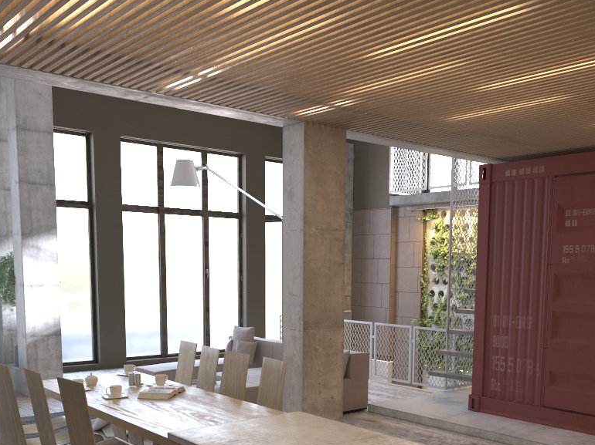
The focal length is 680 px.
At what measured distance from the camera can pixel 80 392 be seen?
4.19m

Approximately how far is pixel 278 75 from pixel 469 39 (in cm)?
145

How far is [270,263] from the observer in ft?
49.9

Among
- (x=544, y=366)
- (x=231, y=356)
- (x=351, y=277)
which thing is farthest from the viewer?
(x=351, y=277)

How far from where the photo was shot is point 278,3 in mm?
3789

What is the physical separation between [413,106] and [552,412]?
4.00 m

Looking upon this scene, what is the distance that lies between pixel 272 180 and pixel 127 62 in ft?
34.4

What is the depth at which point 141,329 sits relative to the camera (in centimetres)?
1322

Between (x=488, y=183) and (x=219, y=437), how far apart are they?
5.64 metres

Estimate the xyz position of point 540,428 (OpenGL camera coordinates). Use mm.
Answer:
(2783, -2326, -7349)

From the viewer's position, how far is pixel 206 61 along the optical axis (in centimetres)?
479

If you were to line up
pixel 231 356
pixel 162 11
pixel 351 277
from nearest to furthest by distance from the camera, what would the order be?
pixel 162 11, pixel 231 356, pixel 351 277

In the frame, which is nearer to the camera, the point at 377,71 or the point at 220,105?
the point at 377,71

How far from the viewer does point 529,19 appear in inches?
154

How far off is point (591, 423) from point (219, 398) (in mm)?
4358

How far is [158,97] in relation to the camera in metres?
5.79

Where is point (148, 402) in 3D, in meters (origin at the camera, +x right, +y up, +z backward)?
(-1.14, -1.36, -5.07)

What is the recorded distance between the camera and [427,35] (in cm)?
420

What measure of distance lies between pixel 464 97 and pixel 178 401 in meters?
3.28

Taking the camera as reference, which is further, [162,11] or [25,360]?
[25,360]

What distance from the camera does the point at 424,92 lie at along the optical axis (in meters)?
5.43

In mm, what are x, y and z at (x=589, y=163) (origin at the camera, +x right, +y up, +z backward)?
(3148, 639, -7403)

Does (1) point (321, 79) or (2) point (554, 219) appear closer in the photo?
(1) point (321, 79)
